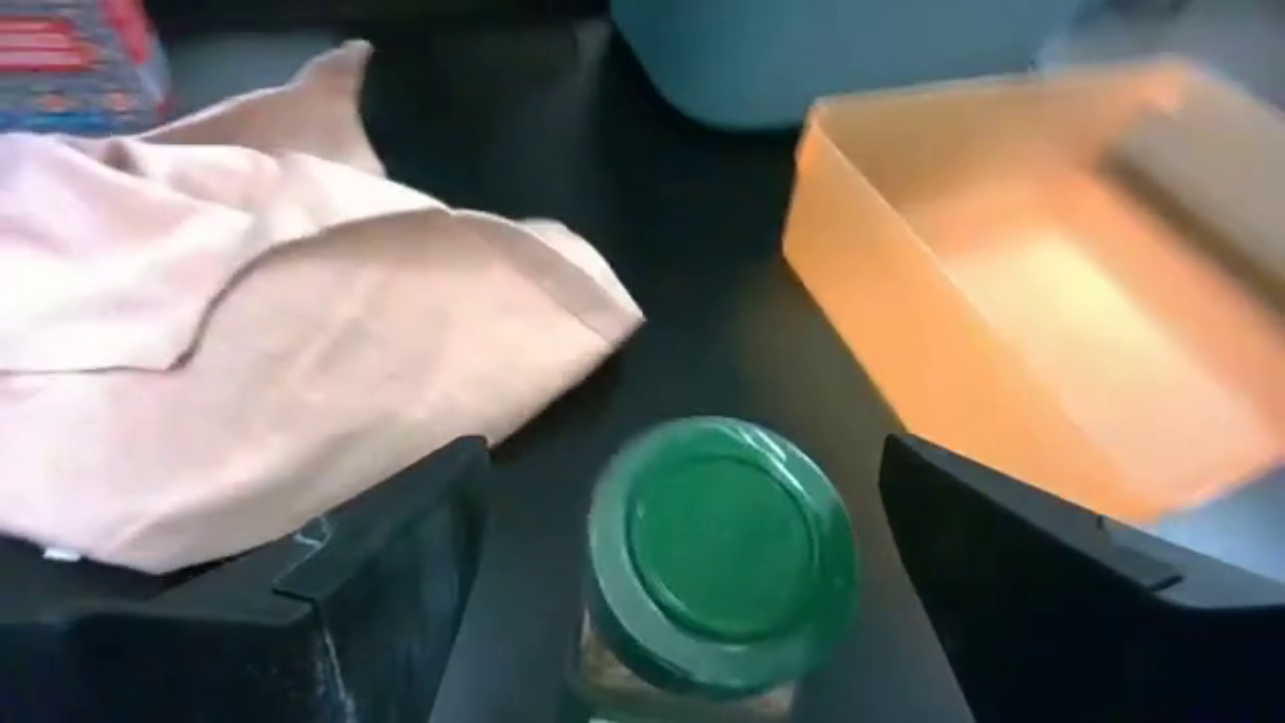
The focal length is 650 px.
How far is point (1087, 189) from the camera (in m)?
0.38
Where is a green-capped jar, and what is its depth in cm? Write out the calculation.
Position in the image: (721, 553)
Edges: (591, 567), (854, 548)
Apparent span = √((854 − 591)² + (567 − 548)²) = 264 px
Real span ≈ 4.2 cm
Distance = focal length × real span / apparent span = 650 × 4.2 / 264 = 10.3 cm
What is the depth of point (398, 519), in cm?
7.4
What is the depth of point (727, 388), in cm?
25.6
